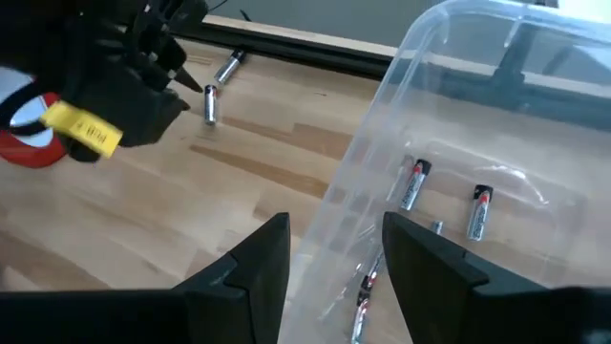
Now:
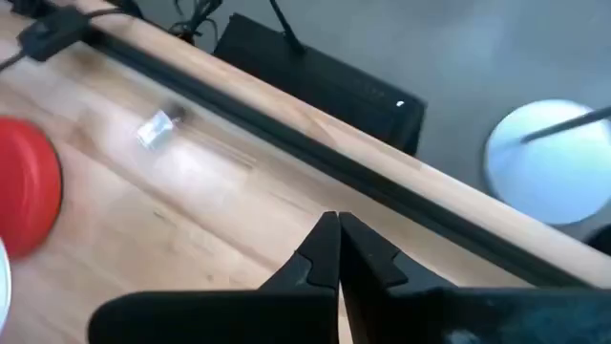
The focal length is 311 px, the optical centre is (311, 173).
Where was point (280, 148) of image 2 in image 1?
[224, 50]
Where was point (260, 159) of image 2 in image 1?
[212, 60]
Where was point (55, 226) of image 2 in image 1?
hidden
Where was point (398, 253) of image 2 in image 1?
on the gripper
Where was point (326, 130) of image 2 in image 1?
[248, 28]
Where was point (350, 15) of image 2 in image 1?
hidden
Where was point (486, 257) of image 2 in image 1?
[358, 78]
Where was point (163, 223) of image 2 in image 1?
hidden
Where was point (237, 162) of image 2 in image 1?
[198, 66]
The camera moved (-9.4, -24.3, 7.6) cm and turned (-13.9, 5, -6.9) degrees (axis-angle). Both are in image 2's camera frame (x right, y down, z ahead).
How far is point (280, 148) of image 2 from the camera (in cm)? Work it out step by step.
Match in image 1: (224, 50)
Lens distortion: small
With the camera's turn undone = (224, 50) rotated by (13.9, -5, 6.9) degrees = (202, -68)
Parallax in y = -68 - 148 = -216 px
Pixels from centre = -68 - 173 = -241 px
Depth = (focal length · move down - pixels from centre · move ahead) / parallax = (311 · (-24.3) - (-241) · 7.6) / (-216) = (-7557.3 - (-1831.6)) / (-216) = -5725.7 / (-216) = 26.5 cm
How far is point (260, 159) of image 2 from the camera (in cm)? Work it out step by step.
Match in image 1: (212, 60)
Lens distortion: small
With the camera's turn undone = (212, 60) rotated by (13.9, -5, 6.9) degrees = (187, -57)
Parallax in y = -57 - 159 = -216 px
Pixels from centre = -57 - 173 = -230 px
Depth = (focal length · move down - pixels from centre · move ahead) / parallax = (311 · (-24.3) - (-230) · 7.6) / (-216) = (-7557.3 - (-1748)) / (-216) = -5809.3 / (-216) = 26.9 cm
